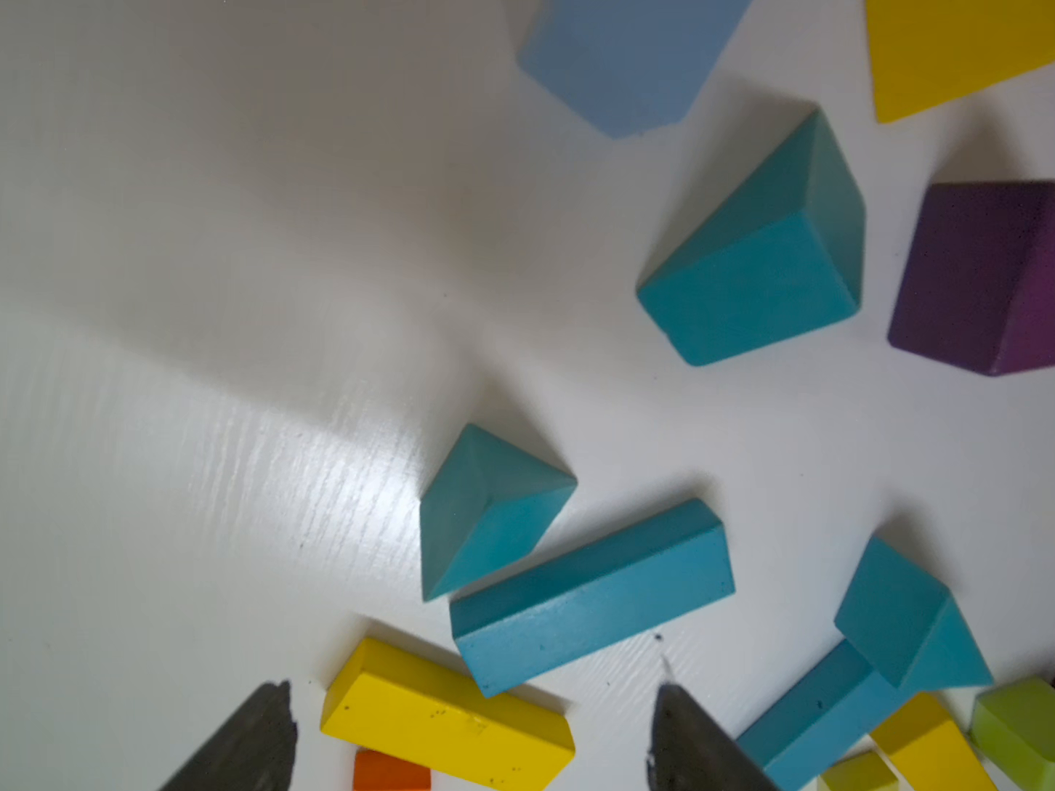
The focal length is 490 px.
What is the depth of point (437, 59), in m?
0.105
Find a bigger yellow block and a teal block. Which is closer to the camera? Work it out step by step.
Bigger yellow block: pixel (402, 706), depth ≈ 16.1 cm
Teal block: pixel (760, 280), depth ≈ 11.2 cm
Compare the depths: 11.2 < 16.1
Closer to the camera: teal block
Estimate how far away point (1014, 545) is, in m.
0.188
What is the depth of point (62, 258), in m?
0.111
